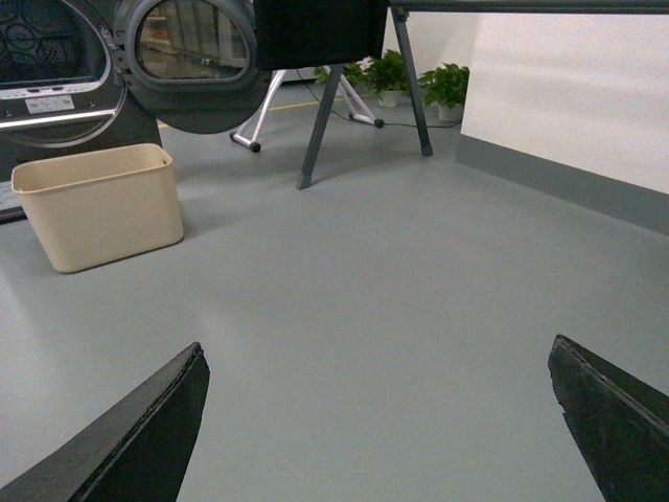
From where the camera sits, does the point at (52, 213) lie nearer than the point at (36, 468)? no
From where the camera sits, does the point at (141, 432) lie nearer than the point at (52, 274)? yes
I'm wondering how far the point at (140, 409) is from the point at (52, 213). approx. 111 cm
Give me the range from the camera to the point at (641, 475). approx. 7 cm
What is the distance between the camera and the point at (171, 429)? approx. 8 cm
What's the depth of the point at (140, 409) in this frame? approx. 7 cm
